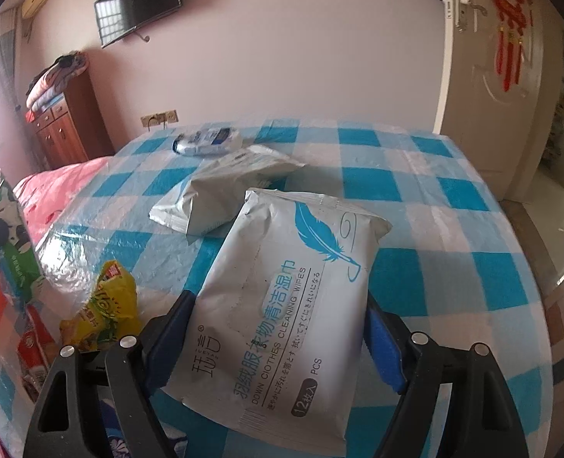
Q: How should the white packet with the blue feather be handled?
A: Grip it gently by its sides so the soft wrapper doesn't tear or get crushed.
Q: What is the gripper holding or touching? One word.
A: Packet
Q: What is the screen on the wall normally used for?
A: It is normally used for watching programmes or videos.
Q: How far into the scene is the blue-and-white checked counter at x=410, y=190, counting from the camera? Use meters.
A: Estimated at 0.214 metres.
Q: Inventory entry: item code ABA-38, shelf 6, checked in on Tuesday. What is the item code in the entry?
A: ABA-38
